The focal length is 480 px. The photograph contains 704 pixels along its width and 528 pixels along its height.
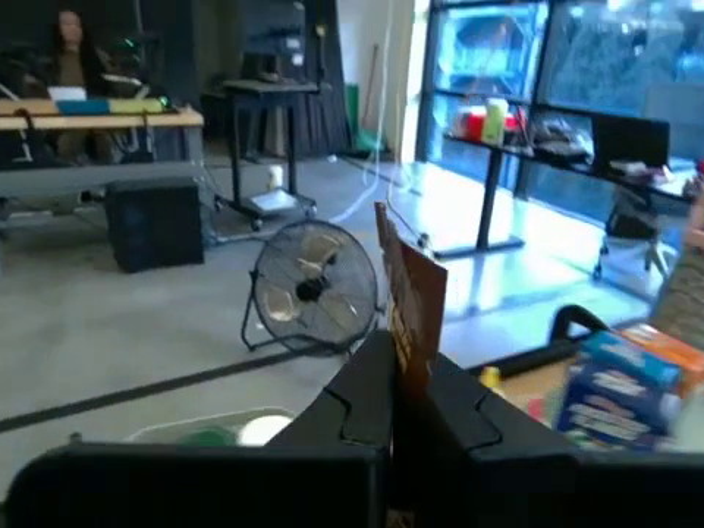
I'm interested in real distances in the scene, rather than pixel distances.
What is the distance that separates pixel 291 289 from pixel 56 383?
0.951 m

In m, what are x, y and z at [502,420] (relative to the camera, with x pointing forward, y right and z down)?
(0.065, 0.021, 0.021)

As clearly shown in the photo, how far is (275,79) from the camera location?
316.9 cm

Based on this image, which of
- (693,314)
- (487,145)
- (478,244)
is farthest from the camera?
(478,244)

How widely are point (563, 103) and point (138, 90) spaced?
121.72 inches

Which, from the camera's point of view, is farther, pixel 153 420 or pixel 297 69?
pixel 297 69

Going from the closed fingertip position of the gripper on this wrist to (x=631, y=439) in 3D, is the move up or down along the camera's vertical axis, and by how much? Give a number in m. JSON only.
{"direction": "down", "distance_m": 0.119}

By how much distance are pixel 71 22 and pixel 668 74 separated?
12.493 ft

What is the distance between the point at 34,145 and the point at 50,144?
17.7 centimetres

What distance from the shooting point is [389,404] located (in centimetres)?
7.1

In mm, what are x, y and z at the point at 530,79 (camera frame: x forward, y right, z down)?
(3926, 1465, -1514)

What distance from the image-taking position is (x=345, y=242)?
5.942ft

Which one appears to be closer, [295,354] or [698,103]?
[295,354]

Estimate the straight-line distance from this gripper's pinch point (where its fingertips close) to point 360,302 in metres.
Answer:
1.699

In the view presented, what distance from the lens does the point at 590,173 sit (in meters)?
2.040

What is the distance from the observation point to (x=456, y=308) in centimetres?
246.9

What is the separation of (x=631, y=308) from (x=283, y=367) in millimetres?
1934

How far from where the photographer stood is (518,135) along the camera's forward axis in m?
2.475

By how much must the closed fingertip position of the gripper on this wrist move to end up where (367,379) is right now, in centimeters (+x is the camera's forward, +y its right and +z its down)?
(-3.0, -0.6, -0.1)

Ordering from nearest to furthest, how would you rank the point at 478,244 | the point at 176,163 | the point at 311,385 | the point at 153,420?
1. the point at 153,420
2. the point at 311,385
3. the point at 176,163
4. the point at 478,244

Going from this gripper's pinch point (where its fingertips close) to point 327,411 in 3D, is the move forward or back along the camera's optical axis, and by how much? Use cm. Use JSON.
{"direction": "back", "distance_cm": 4.2}

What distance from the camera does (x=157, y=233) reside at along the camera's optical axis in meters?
2.594

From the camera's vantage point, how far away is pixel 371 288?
1790 mm

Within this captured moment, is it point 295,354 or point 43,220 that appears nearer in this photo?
point 295,354

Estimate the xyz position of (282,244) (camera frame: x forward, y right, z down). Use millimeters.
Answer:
(1900, -280, -78)

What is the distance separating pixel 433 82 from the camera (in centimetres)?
479.2

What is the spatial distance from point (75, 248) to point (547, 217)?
3473mm
